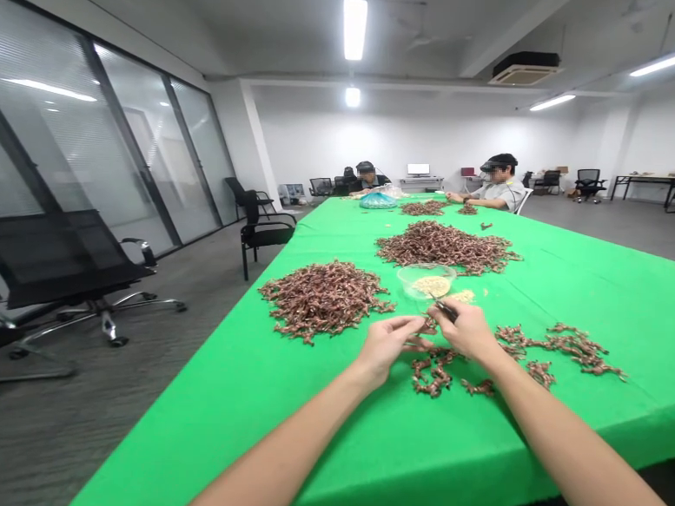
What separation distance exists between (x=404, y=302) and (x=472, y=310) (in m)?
0.24

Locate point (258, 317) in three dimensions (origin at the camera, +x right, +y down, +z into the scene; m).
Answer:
(-0.151, 0.176, 0.647)

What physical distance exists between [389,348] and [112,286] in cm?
222.8

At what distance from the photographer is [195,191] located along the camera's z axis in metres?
6.80

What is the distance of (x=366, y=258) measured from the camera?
932 millimetres

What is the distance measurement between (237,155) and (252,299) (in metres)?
5.04

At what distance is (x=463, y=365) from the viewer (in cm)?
39.5

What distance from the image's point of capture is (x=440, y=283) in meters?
0.64

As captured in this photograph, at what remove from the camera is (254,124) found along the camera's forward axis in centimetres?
520.0

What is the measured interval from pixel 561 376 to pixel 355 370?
29.3cm

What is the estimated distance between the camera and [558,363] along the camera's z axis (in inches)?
14.01

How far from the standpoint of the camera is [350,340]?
0.52m

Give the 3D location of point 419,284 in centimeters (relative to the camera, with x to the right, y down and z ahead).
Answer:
(20.1, 10.7, 66.4)

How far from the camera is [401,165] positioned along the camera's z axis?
6269 millimetres

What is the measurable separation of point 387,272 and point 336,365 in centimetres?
39.8

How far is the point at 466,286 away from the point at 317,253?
1.876ft

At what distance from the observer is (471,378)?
1.204 feet

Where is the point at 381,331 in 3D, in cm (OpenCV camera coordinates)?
(6.4, 15.3, 40.8)
